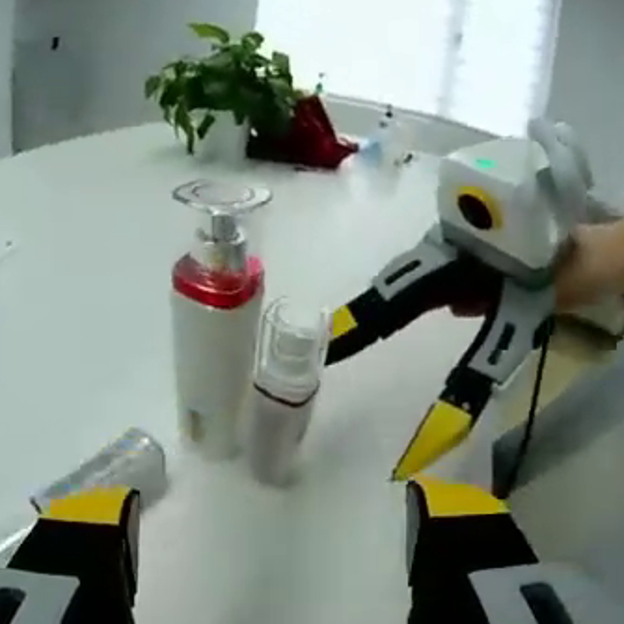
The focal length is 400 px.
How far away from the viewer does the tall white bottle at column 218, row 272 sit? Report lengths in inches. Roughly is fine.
7 inches
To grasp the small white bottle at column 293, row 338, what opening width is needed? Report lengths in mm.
32 millimeters
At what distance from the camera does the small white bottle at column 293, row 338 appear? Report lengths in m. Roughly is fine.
0.17 meters
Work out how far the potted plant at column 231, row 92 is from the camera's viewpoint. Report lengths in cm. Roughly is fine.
79 centimeters
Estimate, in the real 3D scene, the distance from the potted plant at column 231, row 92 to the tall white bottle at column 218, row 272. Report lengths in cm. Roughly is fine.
77 centimeters
